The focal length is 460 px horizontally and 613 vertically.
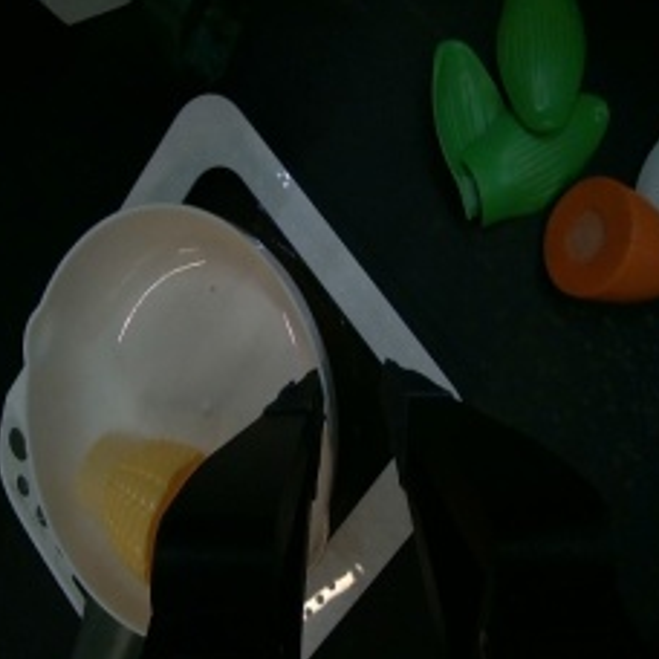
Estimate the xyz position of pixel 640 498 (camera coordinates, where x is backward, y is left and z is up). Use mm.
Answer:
(-183, -127, -52)

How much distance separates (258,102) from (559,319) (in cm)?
15.5

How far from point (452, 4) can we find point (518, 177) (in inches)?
2.71

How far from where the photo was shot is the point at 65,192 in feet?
0.802

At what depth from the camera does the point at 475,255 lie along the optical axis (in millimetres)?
197

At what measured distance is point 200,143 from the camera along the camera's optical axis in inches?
7.49

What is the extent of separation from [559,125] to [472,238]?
4.6 centimetres

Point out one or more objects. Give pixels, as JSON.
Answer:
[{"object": "white bowl", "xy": [134, 342]}]

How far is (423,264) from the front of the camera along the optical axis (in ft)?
0.661

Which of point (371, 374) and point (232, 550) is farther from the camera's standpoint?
point (371, 374)

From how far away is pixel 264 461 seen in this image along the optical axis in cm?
9.0

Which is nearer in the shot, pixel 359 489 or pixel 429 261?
pixel 359 489

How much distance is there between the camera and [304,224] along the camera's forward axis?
0.583ft

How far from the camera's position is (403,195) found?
0.203m

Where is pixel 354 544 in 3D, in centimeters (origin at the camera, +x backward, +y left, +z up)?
(-17.2, -0.9, -6.1)

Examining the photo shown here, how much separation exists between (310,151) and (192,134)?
0.054 meters

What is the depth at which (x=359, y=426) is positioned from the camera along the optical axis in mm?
172

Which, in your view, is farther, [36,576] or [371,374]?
[36,576]
